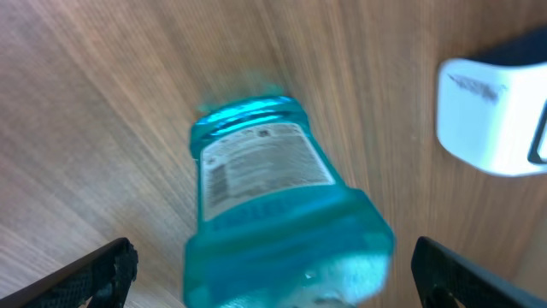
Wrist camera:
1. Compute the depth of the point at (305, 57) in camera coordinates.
7.2 inches.
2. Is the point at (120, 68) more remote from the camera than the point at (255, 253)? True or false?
True.
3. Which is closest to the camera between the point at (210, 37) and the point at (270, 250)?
The point at (270, 250).
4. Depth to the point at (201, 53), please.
6.6 inches.
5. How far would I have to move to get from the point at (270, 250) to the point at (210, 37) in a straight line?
5.0 inches.
